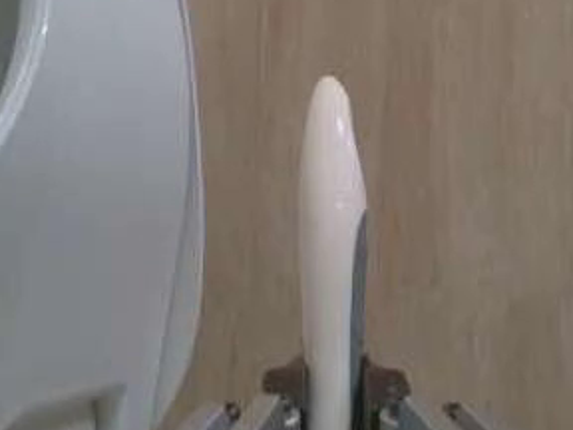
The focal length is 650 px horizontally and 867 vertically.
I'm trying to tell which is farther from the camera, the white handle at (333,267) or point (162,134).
point (162,134)
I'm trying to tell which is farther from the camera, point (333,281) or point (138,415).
point (138,415)
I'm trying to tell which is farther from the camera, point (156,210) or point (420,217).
point (420,217)
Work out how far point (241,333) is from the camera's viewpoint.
~651 millimeters
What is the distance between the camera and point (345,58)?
~609 millimeters
